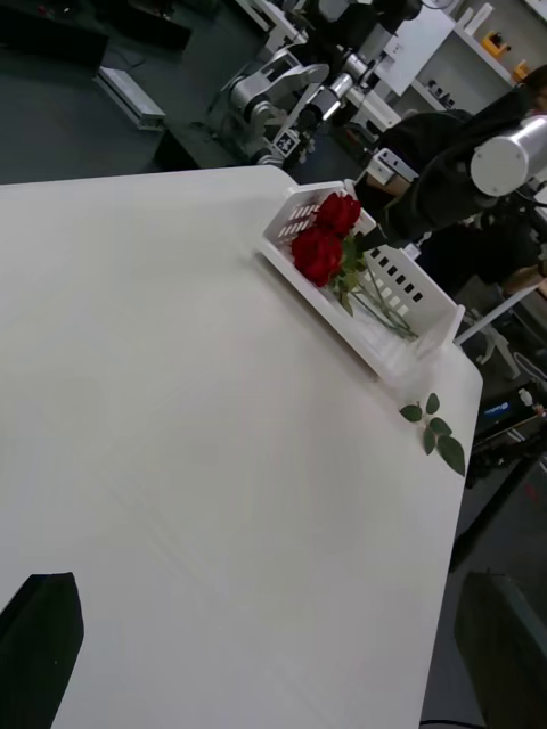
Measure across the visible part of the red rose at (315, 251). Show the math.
Physical size ≈ 9.2 cm
Edge pixels: (299, 235), (335, 271)
Apparent size = √((335 - 299)² + (271 - 235)²) = 51 px
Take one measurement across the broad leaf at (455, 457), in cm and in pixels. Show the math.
Physical size ≈ 6.8 cm
Edge pixels: (441, 435), (464, 470)
Apparent size = √((464 - 441)² + (470 - 435)²) = 42 px
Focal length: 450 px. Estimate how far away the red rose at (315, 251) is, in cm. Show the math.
Depth = focal length · physical size / apparent size = 450 · 9.2 / 51 = 81.2 cm
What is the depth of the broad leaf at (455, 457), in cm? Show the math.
Depth = focal length · physical size / apparent size = 450 · 6.8 / 42 = 72.9 cm
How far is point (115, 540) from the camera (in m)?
0.363
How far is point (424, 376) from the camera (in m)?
0.879
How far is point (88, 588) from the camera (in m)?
0.332
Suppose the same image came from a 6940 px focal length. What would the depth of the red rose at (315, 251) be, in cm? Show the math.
Depth = focal length · physical size / apparent size = 6940 · 9.2 / 51 = 1251.9 cm
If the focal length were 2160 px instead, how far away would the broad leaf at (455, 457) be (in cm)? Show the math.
Depth = focal length · physical size / apparent size = 2160 · 6.8 / 42 = 349.7 cm
